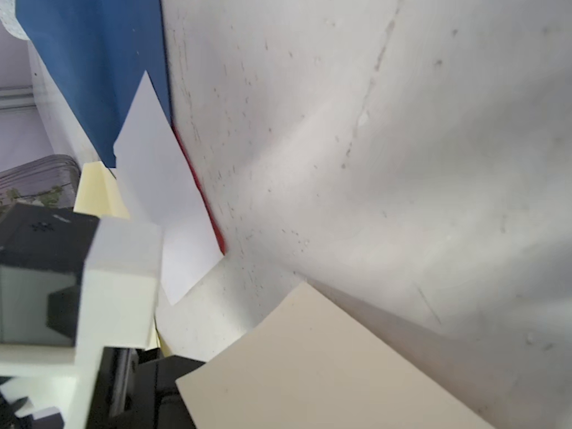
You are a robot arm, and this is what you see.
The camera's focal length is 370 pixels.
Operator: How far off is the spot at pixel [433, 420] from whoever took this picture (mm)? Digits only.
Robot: 106
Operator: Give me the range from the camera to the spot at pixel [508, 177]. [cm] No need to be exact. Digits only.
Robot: 9
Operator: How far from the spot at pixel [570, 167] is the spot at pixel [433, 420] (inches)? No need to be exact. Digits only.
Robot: 3
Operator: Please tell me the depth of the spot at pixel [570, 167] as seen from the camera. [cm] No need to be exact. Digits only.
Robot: 8
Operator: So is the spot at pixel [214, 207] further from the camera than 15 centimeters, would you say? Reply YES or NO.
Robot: YES.
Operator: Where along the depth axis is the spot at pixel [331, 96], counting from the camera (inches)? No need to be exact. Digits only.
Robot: 5
